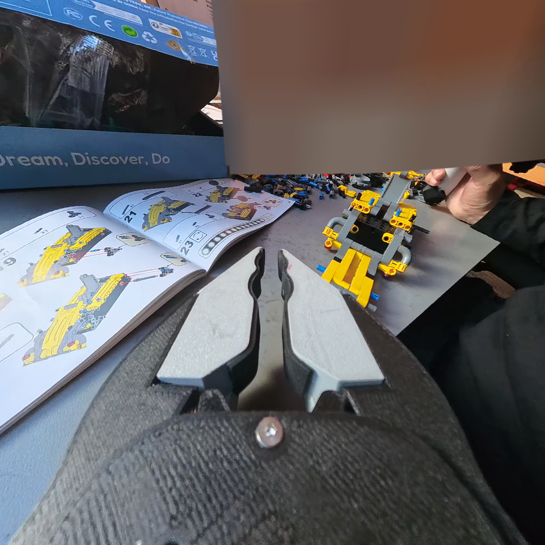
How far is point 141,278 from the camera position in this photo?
0.512 feet

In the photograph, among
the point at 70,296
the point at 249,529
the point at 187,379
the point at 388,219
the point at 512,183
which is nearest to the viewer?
the point at 249,529

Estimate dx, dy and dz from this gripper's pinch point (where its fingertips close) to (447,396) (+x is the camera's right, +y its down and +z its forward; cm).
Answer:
(16.1, 12.8, 5.8)

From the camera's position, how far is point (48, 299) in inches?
5.48

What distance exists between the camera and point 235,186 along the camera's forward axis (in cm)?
32.1

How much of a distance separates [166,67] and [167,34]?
0.024 meters

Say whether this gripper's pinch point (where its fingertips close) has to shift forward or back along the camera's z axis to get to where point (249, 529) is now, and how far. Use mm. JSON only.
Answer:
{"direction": "back", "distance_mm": 114}

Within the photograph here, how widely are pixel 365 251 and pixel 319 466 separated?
211mm

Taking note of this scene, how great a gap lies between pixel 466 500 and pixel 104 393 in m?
0.083

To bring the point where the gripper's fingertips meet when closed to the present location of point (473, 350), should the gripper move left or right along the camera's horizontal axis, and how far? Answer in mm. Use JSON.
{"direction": "right", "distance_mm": 170}

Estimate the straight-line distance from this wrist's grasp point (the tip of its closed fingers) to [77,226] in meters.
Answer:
0.155

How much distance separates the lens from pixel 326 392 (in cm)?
6.0

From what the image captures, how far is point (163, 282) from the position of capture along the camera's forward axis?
156mm

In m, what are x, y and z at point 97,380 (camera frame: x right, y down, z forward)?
(-0.092, 0.057, 0.120)

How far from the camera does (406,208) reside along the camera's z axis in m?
0.293

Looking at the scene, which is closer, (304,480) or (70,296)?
(304,480)

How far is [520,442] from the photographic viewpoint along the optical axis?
0.165m

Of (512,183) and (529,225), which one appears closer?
(529,225)

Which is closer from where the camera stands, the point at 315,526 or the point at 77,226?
the point at 315,526

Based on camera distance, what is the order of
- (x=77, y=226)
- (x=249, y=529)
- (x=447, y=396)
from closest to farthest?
(x=249, y=529) → (x=77, y=226) → (x=447, y=396)

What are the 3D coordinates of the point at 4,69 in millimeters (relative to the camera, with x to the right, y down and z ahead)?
(-196, -149, 168)

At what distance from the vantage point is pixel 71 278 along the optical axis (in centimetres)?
14.9

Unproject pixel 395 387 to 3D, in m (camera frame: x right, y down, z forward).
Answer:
(0.034, 0.031, 0.062)

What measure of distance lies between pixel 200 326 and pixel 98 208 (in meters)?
0.224

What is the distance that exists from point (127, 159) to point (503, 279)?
0.632 meters

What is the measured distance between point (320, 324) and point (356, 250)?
173 mm

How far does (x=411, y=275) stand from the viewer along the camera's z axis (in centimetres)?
24.7
